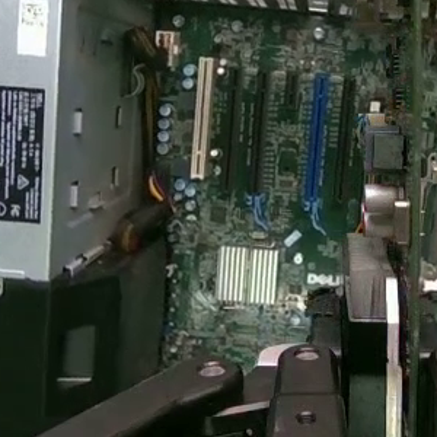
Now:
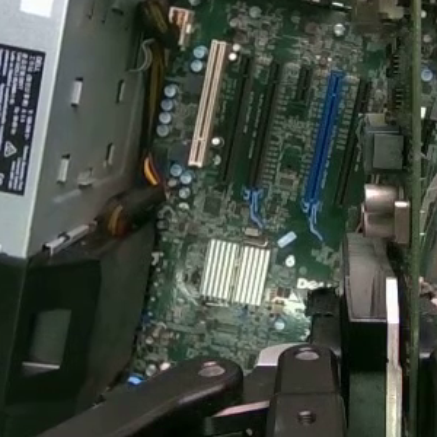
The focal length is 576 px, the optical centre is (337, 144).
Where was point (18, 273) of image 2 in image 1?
[43, 296]
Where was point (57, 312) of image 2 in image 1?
[83, 329]
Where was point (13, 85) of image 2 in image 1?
[19, 122]
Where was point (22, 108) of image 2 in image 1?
[29, 143]
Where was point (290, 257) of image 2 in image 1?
[298, 254]
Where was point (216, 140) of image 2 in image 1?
[214, 152]
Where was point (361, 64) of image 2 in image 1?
[344, 64]
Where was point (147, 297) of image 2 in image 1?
[167, 309]
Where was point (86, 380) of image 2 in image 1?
[118, 390]
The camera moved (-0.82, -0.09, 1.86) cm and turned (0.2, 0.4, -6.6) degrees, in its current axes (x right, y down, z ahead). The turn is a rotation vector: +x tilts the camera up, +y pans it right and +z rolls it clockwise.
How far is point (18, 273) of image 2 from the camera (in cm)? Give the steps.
Match in image 1: (43, 296)
Lens distortion: too large to triangulate
Estimated depth ≈ 25.6 cm
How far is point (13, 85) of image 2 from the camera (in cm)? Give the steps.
Match in image 1: (19, 122)
Lens distortion: small
Corrected for the turn = (19, 122) rotated by (-0.2, -0.4, 6.6) degrees = (18, 87)
Parallax in x = 18 - 13 = 5 px, too small to triangulate
Estimated depth ≈ 24.9 cm
